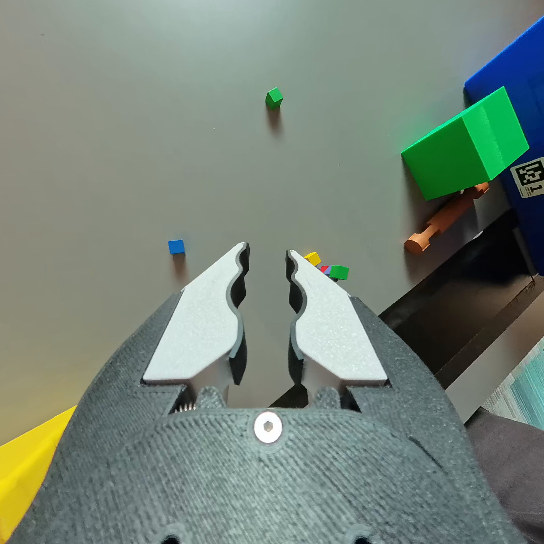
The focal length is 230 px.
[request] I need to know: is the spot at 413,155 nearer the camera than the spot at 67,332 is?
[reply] no
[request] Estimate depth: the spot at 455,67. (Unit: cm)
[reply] 26.3 cm
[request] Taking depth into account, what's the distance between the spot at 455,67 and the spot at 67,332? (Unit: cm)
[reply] 46.6 cm
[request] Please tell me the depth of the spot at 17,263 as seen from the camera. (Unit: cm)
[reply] 15.7 cm
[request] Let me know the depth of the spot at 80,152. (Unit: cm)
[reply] 16.6 cm
